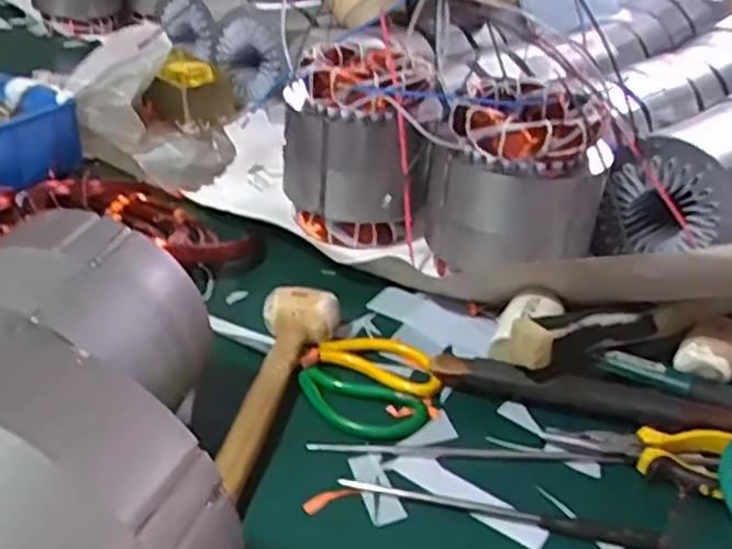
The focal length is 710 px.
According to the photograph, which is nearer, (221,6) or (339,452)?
(339,452)

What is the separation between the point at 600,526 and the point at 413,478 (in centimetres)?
12.4

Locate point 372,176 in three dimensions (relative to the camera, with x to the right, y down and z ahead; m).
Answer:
(0.006, -0.100, 0.719)

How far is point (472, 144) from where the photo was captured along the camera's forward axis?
633 millimetres

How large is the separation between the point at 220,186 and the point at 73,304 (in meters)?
0.47

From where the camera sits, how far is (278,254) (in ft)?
2.42

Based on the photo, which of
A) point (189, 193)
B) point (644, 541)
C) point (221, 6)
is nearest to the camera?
point (644, 541)

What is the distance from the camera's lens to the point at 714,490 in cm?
47.8

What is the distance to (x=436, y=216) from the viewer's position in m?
0.67

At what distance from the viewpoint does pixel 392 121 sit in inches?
27.02

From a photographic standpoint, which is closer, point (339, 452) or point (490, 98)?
point (339, 452)

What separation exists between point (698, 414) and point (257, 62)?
0.77 meters

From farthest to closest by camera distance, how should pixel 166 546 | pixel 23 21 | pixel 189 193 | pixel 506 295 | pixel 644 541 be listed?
pixel 23 21 > pixel 189 193 > pixel 506 295 > pixel 644 541 > pixel 166 546

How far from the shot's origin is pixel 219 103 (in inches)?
39.70

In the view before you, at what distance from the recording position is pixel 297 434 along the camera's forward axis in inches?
20.41

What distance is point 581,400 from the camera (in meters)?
0.54

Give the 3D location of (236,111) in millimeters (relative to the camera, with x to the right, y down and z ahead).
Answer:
(-182, -230, 999)

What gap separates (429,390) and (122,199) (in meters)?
0.41

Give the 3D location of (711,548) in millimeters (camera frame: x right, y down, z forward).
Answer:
(213, 169, 438)

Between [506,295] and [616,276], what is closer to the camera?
[616,276]

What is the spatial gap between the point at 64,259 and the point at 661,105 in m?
0.77

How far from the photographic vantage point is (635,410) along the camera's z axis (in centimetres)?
53.0

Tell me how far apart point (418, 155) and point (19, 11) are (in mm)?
1088
